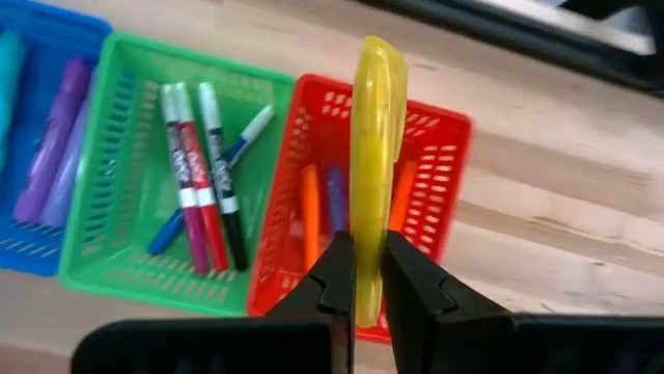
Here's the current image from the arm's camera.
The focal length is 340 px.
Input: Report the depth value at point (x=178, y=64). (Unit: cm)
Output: 20.9 centimeters.
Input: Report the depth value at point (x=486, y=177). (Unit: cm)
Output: 27.3 centimeters.
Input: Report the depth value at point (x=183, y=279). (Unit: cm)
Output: 22.5 centimeters.
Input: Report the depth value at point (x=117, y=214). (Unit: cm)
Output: 23.0 centimeters.
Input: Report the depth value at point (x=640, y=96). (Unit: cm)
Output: 27.7 centimeters.
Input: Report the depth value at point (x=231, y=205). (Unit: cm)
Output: 23.9 centimeters.
